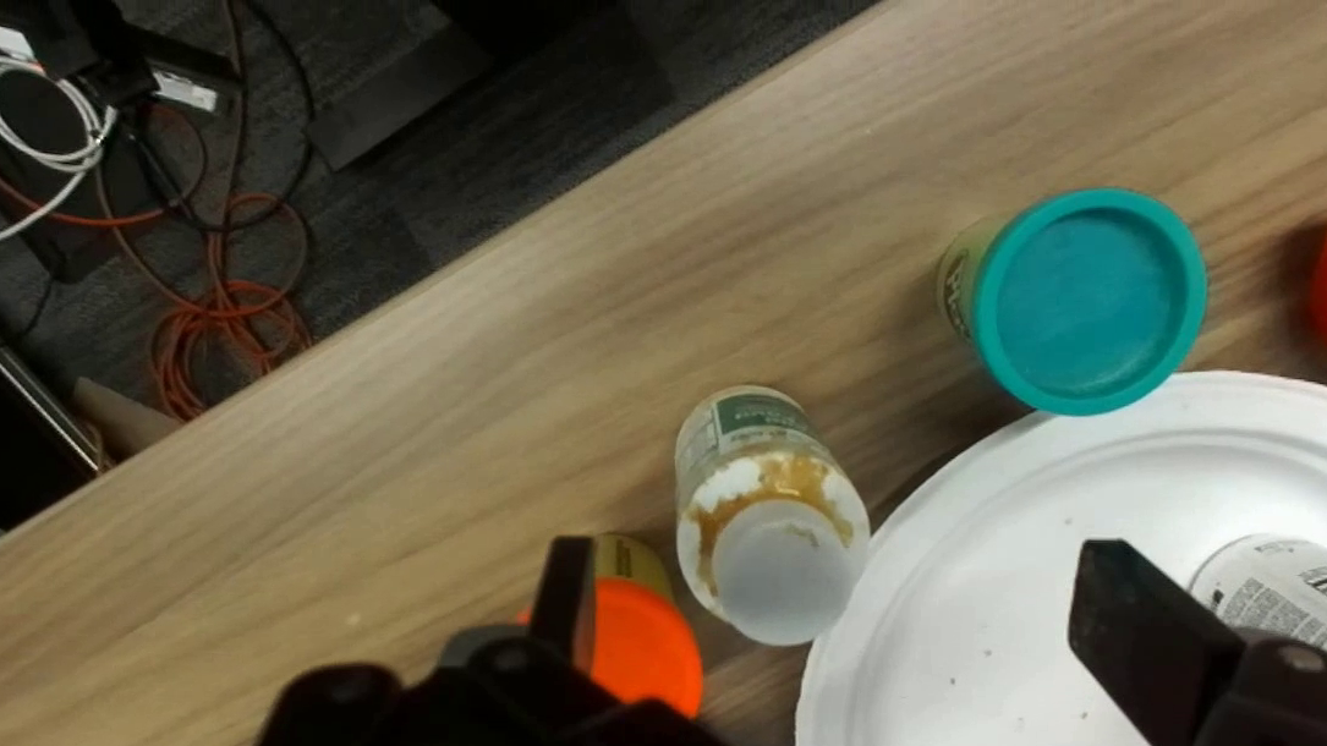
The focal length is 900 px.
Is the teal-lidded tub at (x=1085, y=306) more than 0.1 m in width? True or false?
False
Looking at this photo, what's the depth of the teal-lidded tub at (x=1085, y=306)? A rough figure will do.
Approx. 21 cm
